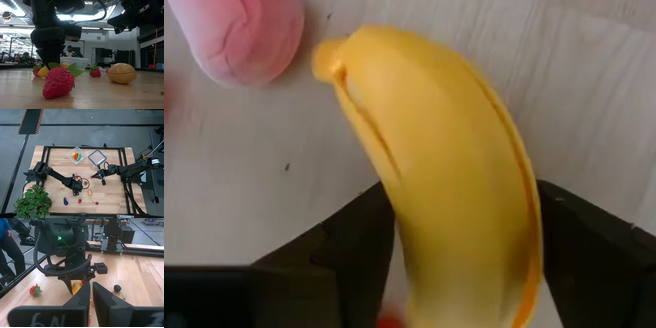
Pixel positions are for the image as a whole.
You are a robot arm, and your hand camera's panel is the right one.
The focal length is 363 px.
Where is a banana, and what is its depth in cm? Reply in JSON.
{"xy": [443, 183], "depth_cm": 7.4}
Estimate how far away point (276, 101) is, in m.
0.093
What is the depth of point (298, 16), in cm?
8.0
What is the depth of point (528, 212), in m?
0.079
